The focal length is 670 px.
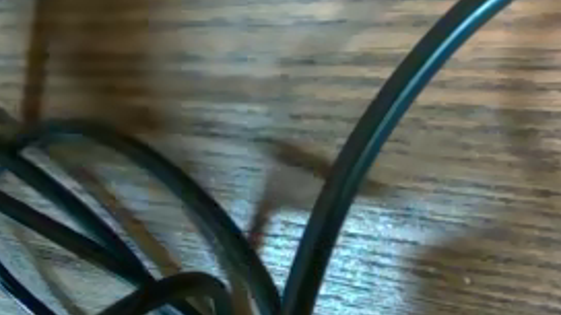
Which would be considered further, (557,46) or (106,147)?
(106,147)

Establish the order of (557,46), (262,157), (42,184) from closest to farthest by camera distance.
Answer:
(557,46) → (262,157) → (42,184)

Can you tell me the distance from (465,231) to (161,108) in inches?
1.97

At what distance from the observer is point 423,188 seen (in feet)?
0.307

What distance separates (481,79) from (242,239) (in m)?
0.047

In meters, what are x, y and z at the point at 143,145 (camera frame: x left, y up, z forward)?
(0.023, 0.002, 0.113)

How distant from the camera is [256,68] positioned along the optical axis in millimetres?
97

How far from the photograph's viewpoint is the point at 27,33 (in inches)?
4.49

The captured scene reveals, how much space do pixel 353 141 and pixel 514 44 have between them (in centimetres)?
2.2

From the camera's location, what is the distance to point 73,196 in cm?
12.6

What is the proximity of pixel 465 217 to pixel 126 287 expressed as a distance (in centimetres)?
6.9

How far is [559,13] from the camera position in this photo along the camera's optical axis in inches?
3.00

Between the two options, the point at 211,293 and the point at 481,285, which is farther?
the point at 211,293

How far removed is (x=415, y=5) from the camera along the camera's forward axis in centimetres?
8.3

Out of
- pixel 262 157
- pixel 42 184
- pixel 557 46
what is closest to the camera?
pixel 557 46

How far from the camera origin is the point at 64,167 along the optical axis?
125 millimetres

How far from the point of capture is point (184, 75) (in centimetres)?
10.3

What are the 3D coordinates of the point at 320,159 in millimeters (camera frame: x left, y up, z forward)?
(-6, 0, 99)

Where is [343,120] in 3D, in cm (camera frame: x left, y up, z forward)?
(-0.9, 0.5, 9.4)

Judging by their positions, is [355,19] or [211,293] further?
[211,293]

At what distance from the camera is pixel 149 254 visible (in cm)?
12.5
